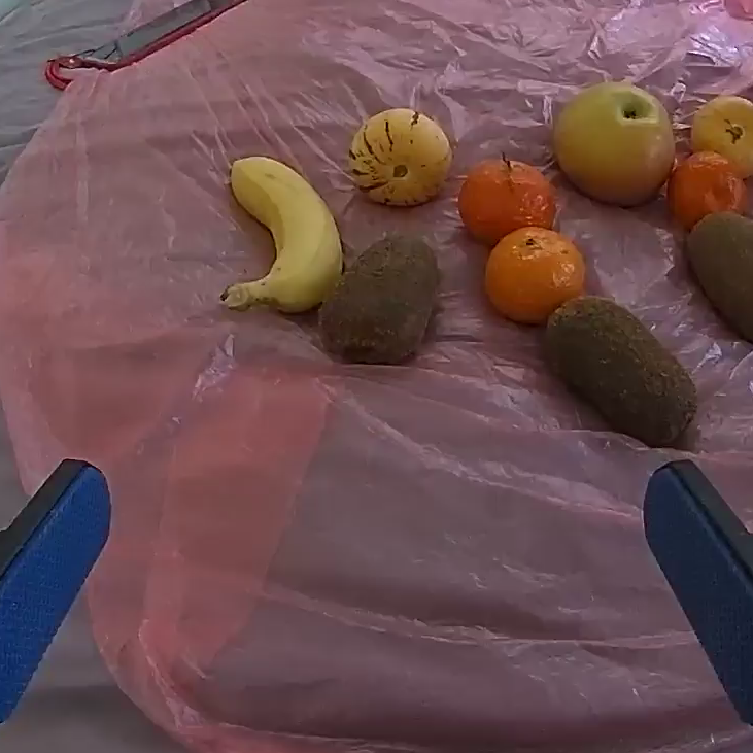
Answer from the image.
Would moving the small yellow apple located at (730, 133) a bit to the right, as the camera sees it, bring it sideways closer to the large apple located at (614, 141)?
no

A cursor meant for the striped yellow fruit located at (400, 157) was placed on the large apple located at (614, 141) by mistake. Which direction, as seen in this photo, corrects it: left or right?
left

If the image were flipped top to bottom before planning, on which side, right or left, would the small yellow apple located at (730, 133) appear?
right

